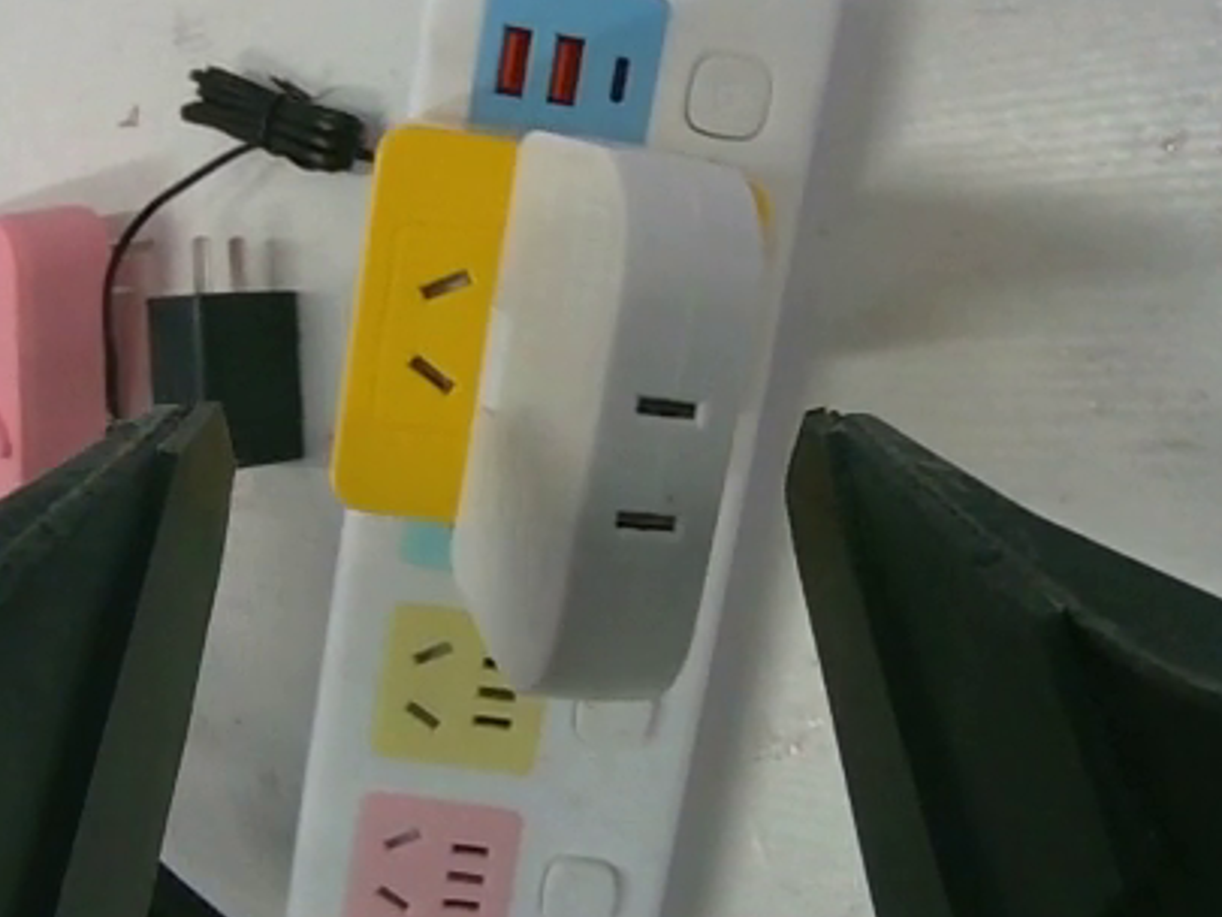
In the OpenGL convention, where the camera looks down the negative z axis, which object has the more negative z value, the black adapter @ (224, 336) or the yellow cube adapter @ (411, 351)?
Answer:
the black adapter
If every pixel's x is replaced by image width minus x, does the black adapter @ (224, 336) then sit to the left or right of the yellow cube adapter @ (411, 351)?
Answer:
right
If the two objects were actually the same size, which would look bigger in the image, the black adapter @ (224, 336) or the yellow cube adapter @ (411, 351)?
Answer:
the yellow cube adapter
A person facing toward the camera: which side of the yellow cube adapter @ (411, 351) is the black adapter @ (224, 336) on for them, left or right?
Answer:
right
